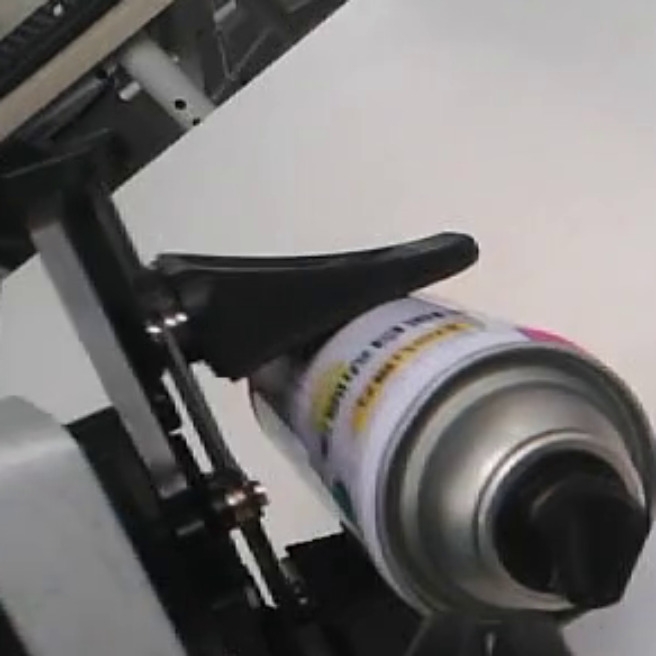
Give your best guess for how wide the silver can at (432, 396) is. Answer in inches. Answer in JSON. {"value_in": 2.3}
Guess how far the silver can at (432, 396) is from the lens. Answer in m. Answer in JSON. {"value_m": 0.206}
